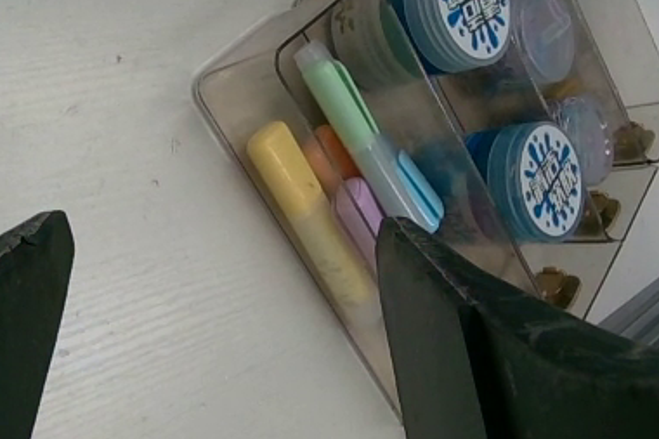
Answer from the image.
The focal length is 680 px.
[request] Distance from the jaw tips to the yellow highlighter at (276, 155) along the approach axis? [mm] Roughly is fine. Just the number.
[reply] 116
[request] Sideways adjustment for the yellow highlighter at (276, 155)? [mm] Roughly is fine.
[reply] 19 to the right
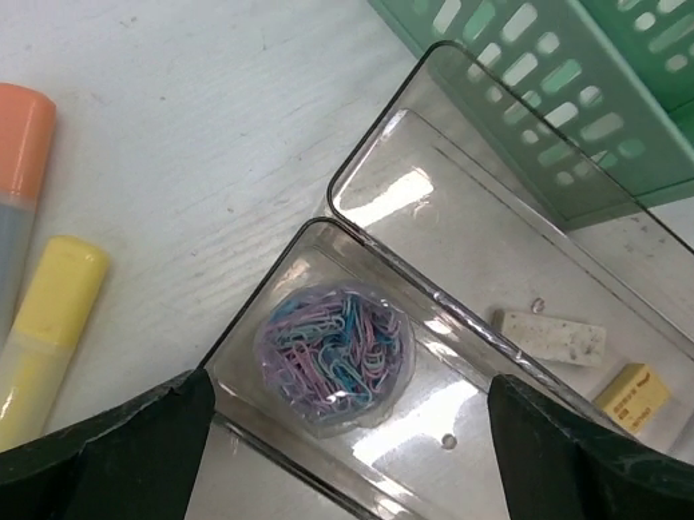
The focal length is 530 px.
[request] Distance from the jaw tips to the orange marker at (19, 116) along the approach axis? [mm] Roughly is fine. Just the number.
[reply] 104
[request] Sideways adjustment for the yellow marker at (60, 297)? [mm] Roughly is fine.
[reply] 114 to the left
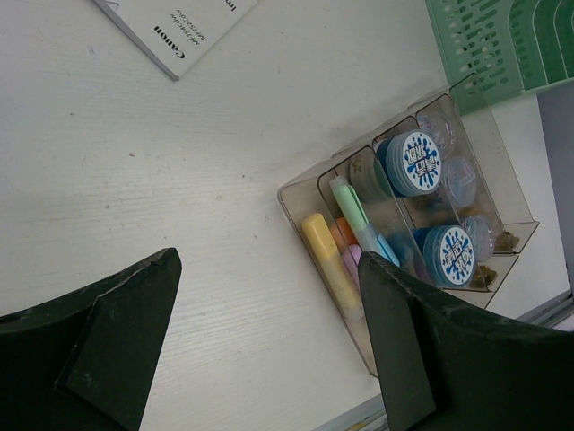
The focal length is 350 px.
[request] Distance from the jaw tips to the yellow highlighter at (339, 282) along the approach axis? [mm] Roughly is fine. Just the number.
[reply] 87
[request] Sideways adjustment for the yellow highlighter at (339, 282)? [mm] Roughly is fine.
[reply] 62 to the right
